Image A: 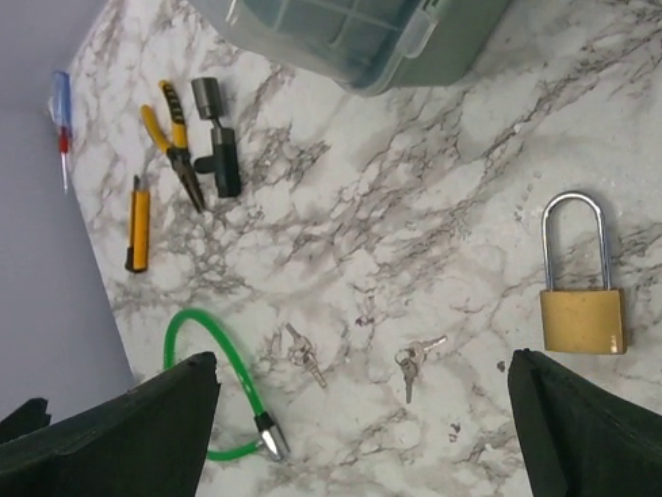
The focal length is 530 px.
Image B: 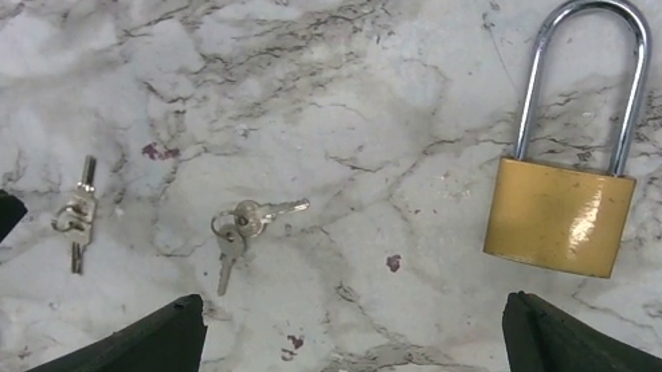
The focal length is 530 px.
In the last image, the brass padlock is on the right.
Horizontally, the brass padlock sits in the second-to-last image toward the right.
